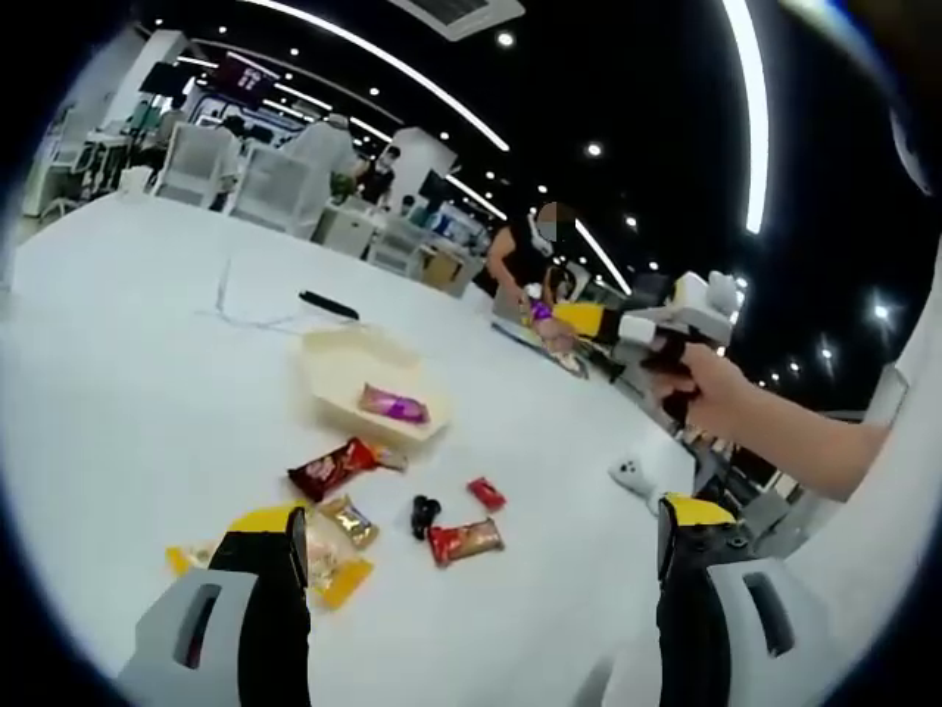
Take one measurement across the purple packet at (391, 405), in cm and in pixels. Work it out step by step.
Physical size: about 8.7 cm
Opposite edges: (360, 396), (430, 417)
Size in the image = sqrt((430 - 360)^2 + (417 - 396)^2) = 73 px
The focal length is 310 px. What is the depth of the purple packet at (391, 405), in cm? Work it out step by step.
Distance from the camera = focal length * physical size / size in the image = 310 * 8.7 / 73 = 36.9 cm
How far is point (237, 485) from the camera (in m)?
0.164
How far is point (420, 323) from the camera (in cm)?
74.5
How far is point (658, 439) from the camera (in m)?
1.191
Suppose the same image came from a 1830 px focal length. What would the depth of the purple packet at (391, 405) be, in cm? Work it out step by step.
Distance from the camera = focal length * physical size / size in the image = 1830 * 8.7 / 73 = 218.1 cm
